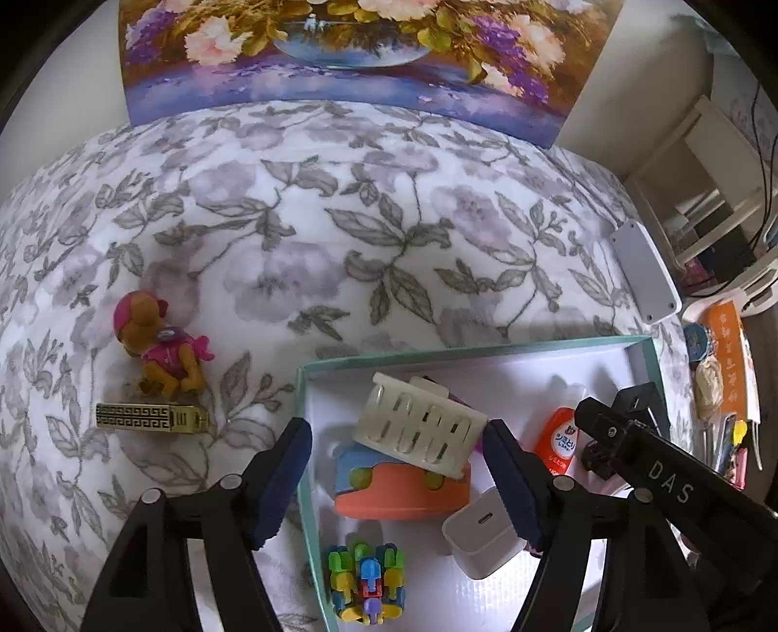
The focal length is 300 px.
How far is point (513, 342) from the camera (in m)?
0.20
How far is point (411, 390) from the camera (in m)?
0.12
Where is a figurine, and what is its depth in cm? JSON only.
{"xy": [161, 350], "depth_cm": 12.9}
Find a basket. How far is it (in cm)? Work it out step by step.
Position in the image: (418, 423)
Edge pixels: (365, 403), (475, 445)
Span in the image = √((475 − 365)² + (445 − 403)²) = 118 px
Actual span ≈ 4.9 cm
Distance from the camera = focal length × actual span ÷ span in the image = 300 × 4.9 ÷ 118 = 12.5 cm
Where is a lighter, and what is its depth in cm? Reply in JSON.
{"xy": [146, 417], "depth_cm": 11.9}
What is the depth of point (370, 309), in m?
0.18
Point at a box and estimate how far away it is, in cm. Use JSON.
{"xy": [647, 360], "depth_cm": 20.3}
